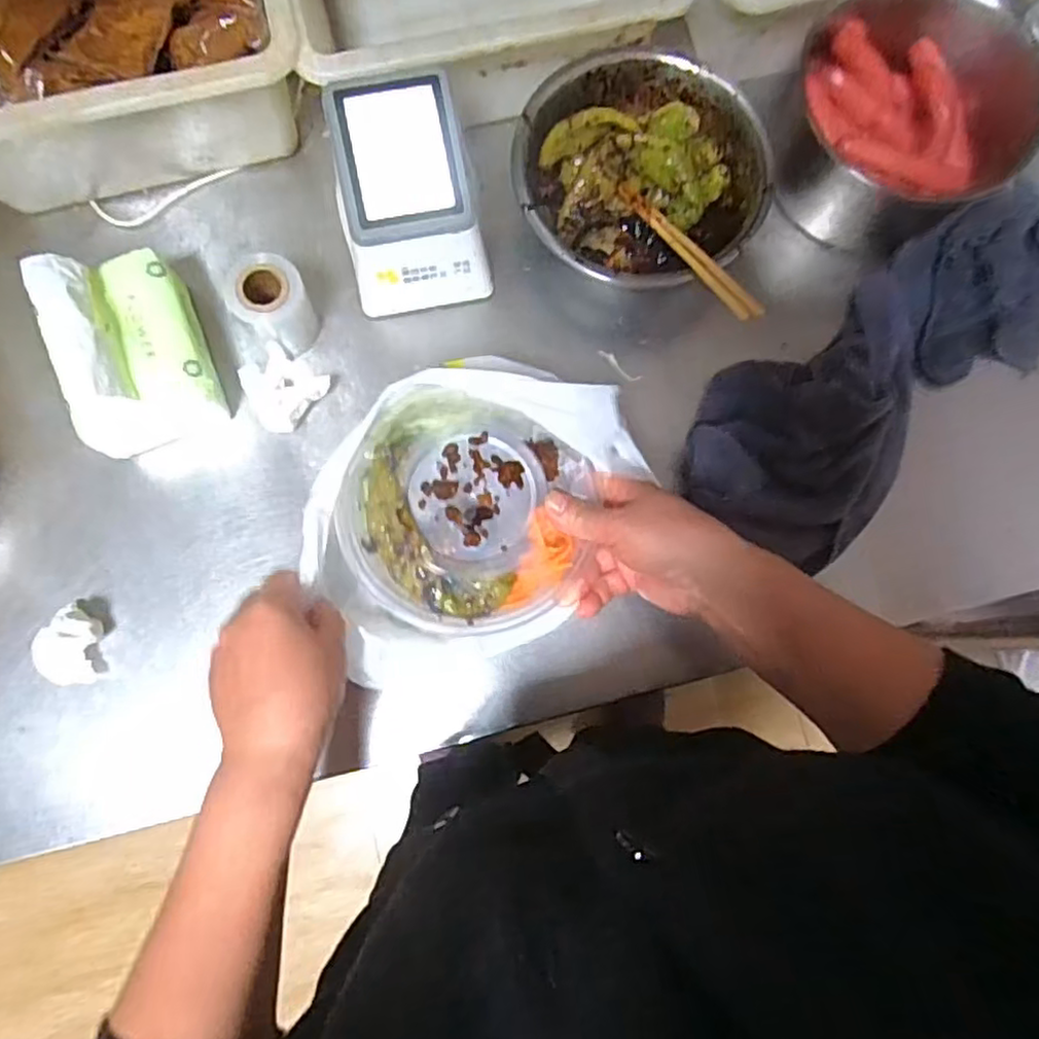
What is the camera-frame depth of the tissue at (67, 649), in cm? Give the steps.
Opposite edges: (71, 602), (71, 686)
Actual span across the view ≈ 5.7 cm
Apparent span = 686 - 602 = 84 px
Focal length ≈ 690 px
Depth = focal length × actual span / apparent span = 690 × 5.7 / 84 = 46.8 cm
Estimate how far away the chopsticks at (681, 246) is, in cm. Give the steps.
Opposite edges: (622, 186), (755, 319)
Actual span across the view ≈ 13.3 cm
Apparent span = √((755 - 622)² + (319 - 186)²) = 188 px
Depth = focal length × actual span / apparent span = 690 × 13.3 / 188 = 48.8 cm
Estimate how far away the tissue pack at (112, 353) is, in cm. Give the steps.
Opposite edges: (55, 253), (129, 459)
Actual span across the view ≈ 14.8 cm
Apparent span = √((129 - 55)² + (459 - 253)²) = 219 px
Depth = focal length × actual span / apparent span = 690 × 14.8 / 219 = 46.6 cm
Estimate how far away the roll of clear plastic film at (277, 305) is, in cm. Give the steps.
Opposite edges: (233, 266), (316, 339)
Actual span across the view ≈ 8.0 cm
Apparent span = √((316 - 233)² + (339 - 266)²) = 111 px
Depth = focal length × actual span / apparent span = 690 × 8.0 / 111 = 49.7 cm
